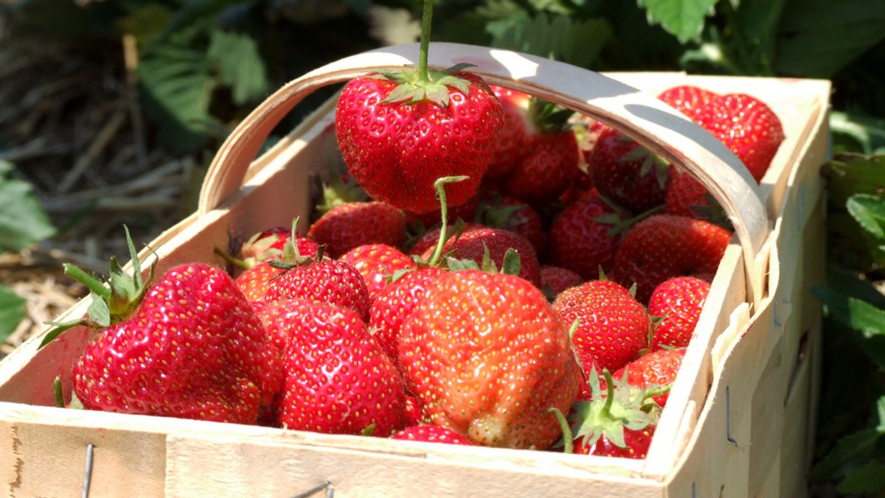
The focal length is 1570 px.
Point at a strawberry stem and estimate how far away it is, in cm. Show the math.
Pixel: (443, 214)
Edge pixels: (434, 265), (448, 176)
Size in pixels = sqrt((448 - 434)**2 + (265 - 176)**2) = 90 px
Actual size ~ 2.5 cm
Distance = focal length * actual size / size in pixels = 1570 * 2.5 / 90 = 43.6 cm
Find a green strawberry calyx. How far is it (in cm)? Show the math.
Pixel: (107, 295)
Edge pixels: (37, 348), (158, 258)
Size in pixels = sqrt((158 - 37)**2 + (348 - 258)**2) = 151 px
Actual size ~ 3.8 cm
Distance = focal length * actual size / size in pixels = 1570 * 3.8 / 151 = 39.5 cm
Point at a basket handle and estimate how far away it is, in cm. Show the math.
Pixel: (543, 87)
Edge pixels: (260, 104), (747, 171)
Size in pixels = sqrt((747 - 260)**2 + (171 - 104)**2) = 492 px
Actual size ~ 14.2 cm
Distance = focal length * actual size / size in pixels = 1570 * 14.2 / 492 = 45.3 cm
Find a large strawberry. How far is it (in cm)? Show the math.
Pixel: (183, 353)
Edge pixels: (74, 366), (271, 343)
Size in pixels = sqrt((271 - 74)**2 + (366 - 343)**2) = 198 px
Actual size ~ 5.0 cm
Distance = focal length * actual size / size in pixels = 1570 * 5.0 / 198 = 39.6 cm
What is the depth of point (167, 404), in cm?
39.4
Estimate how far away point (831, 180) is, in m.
0.601
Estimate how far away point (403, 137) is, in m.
0.450
